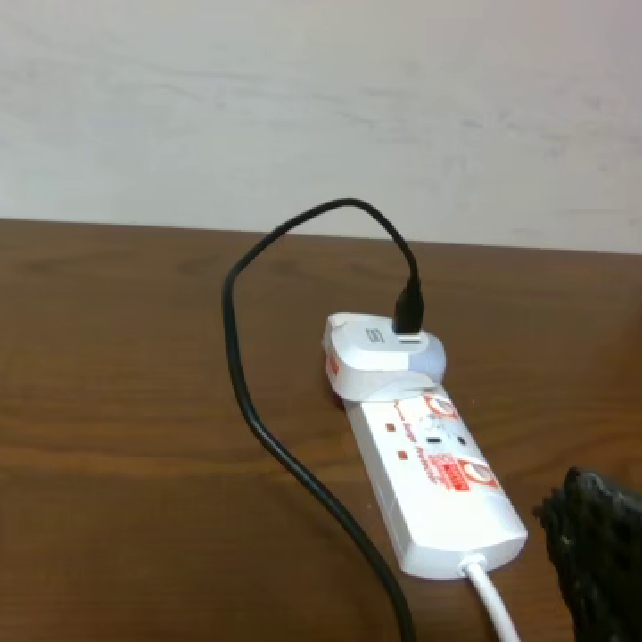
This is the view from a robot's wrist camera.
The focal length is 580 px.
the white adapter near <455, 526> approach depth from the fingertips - 5.4 inches
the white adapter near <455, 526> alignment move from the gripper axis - 3.8 inches to the right, 5.2 inches down
